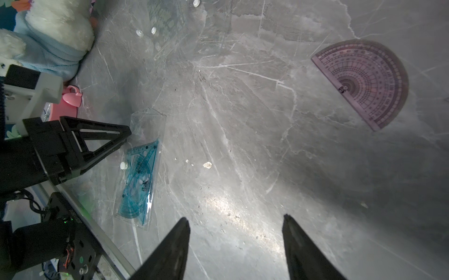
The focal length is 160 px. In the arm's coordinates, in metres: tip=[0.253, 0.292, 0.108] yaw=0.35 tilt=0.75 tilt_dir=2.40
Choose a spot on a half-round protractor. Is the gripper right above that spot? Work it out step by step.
Half-round protractor: pixel (362, 68)
Spot straight below the gripper: (265, 198)
Gap right in the picture ≈ 0.106 m
Gap up in the picture ≈ 0.129 m
Picture right, in the arm's axes = (cos(yaw), sin(yaw)) = (cos(0.35), sin(0.35)) = (0.939, 0.343)
Picture up, in the arm's axes = (-sin(yaw), cos(yaw)) = (-0.343, 0.939)
Move = gap right × picture right + gap up × picture up = 0.106 × (0.939, 0.343) + 0.129 × (-0.343, 0.939) = (0.055, 0.157) m
New position = tip + move = (0.253, 0.292) + (0.055, 0.157) = (0.308, 0.449) m
Distance to move = √(0.055² + 0.157²) = 0.166 m
Lined up (within 0.02 m)? 0.166 ≥ 0.02, so no
